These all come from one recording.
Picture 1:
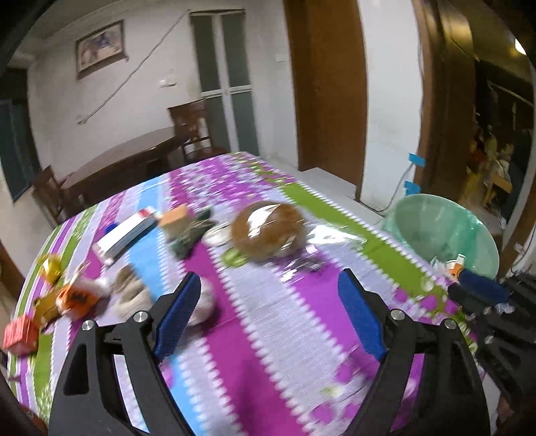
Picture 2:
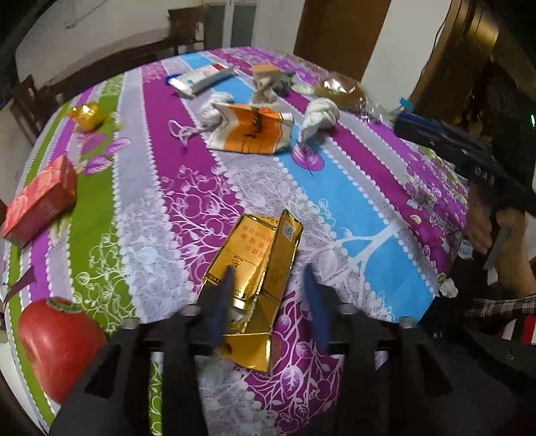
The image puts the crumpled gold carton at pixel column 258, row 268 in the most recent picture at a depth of 124 millimeters.
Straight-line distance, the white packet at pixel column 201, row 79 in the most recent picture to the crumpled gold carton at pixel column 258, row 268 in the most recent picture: 324 millimeters.
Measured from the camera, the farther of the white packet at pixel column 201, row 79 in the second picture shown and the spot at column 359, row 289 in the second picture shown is the white packet at pixel column 201, row 79 in the second picture shown.
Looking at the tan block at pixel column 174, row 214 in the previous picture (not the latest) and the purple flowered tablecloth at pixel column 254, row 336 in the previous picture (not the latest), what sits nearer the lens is the purple flowered tablecloth.
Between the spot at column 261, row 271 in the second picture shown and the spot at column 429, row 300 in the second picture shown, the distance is 173 millimeters.
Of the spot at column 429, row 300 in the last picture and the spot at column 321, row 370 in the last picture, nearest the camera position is the spot at column 321, row 370 in the last picture.
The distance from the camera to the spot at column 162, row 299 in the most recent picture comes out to 125 millimeters.
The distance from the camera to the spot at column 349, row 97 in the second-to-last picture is 1467 millimeters.
